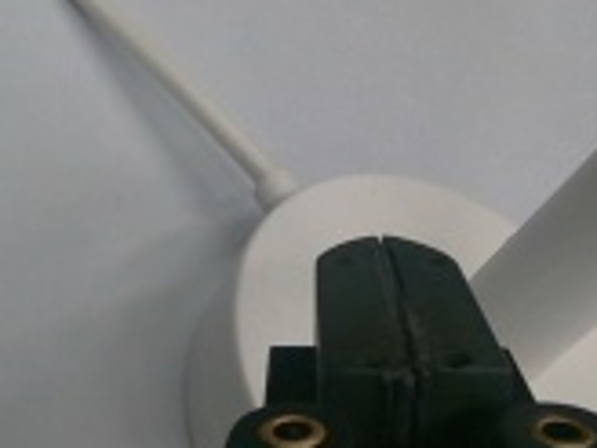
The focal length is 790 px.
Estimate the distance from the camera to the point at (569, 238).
12.6 centimeters
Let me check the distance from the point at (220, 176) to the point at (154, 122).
2.3 centimeters
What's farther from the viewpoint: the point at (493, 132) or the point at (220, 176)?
the point at (493, 132)
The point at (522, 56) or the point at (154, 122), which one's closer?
the point at (154, 122)
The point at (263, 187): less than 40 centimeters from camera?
yes
